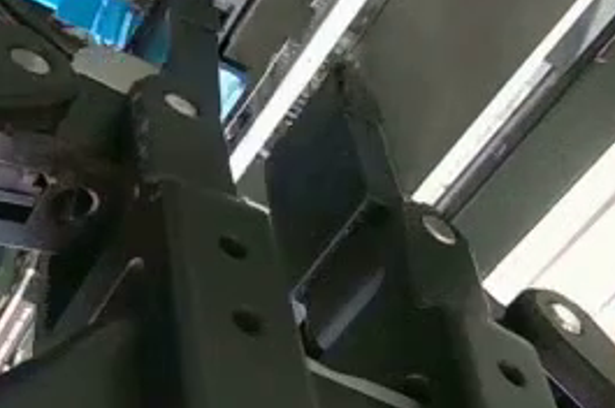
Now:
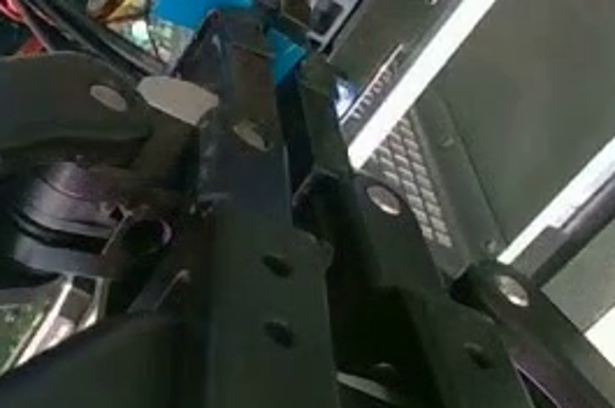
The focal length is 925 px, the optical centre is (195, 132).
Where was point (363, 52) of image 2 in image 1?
[255, 46]
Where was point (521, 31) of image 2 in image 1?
[438, 37]
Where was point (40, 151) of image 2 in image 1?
moved
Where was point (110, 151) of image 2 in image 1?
moved
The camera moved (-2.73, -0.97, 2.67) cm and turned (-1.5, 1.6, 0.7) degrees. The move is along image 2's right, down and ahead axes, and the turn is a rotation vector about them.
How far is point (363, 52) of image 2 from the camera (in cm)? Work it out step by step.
Same point in image 1: (255, 46)
Lens distortion: small
Without the rotation = (255, 46) rotated by (1.5, -1.6, -0.7) degrees = (228, 21)
Parallax in x = 228 - 363 = -135 px
Pixels from centre = 228 - 195 = 33 px
Depth = (focal length × move right - pixels from centre × move ahead) / parallax = (925 × (-2.73) - 33 × 2.67) / (-135) = (-2525.25 - 88.11) / (-135) = -2613.36 / (-135) = 19.4 cm
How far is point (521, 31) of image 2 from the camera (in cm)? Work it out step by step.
Same point in image 1: (438, 37)
Lens distortion: small
Without the rotation = (438, 37) rotated by (1.5, -1.6, -0.7) degrees = (410, 10)
Parallax in x = 410 - 521 = -111 px
Pixels from centre = 410 - 195 = 215 px
Depth = (focal length × move right - pixels from centre × move ahead) / parallax = (925 × (-2.73) - 215 × 2.67) / (-111) = (-2525.25 - 574.05) / (-111) = -3099.3 / (-111) = 27.9 cm
